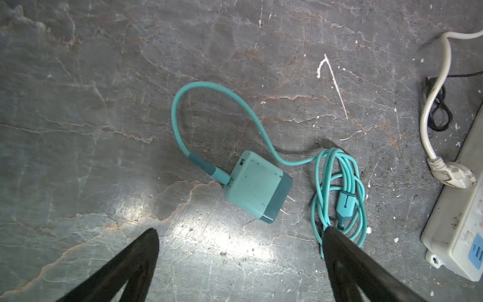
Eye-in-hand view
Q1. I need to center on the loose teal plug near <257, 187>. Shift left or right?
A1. right

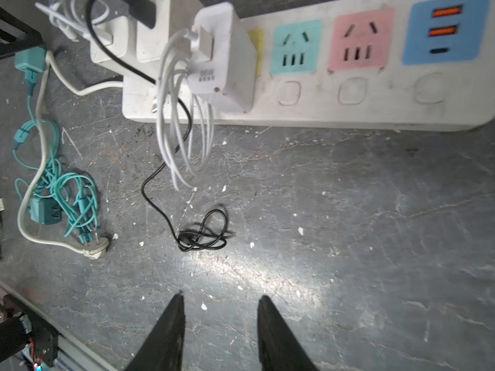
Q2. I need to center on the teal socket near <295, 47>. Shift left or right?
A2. right

